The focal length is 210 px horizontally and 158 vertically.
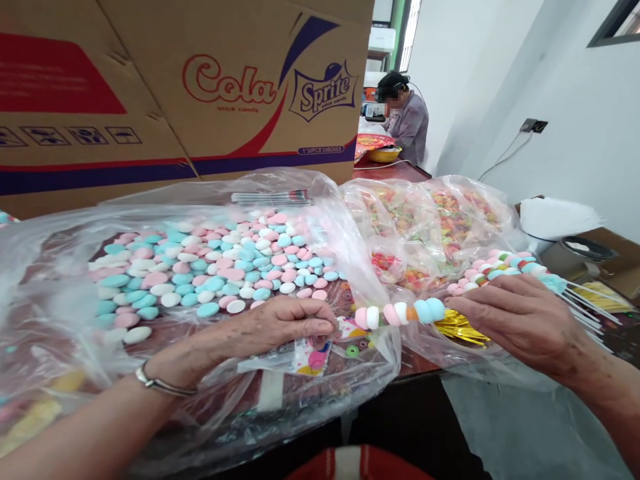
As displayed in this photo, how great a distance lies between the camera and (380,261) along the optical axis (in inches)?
14.37

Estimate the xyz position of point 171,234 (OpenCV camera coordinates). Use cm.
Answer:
(-24.5, -1.2, 43.1)

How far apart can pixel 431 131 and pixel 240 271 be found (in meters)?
2.383

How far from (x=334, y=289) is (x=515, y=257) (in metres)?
0.332

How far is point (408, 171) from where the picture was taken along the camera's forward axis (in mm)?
956

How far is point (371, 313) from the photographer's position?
0.212m

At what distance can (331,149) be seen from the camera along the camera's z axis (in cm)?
58.1

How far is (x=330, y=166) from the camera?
63.8 cm

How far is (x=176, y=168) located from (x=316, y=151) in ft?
0.995

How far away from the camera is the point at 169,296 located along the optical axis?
0.382 metres

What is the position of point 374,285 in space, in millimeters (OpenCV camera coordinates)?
(84, 93, 309)

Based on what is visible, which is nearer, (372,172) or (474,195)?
(474,195)

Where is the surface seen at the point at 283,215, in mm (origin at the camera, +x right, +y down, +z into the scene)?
(-65, -63, 440)

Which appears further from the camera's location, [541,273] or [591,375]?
[541,273]

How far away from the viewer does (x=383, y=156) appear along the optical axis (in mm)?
976

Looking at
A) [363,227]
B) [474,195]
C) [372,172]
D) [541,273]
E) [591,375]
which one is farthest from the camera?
[372,172]

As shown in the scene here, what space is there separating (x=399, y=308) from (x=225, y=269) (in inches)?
12.09

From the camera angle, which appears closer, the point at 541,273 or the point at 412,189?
the point at 541,273

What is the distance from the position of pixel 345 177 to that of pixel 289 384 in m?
0.647

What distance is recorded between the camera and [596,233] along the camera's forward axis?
48.6 centimetres

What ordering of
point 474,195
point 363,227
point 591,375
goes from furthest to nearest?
point 474,195, point 363,227, point 591,375

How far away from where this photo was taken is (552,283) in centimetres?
27.4

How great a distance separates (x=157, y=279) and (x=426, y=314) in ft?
1.313
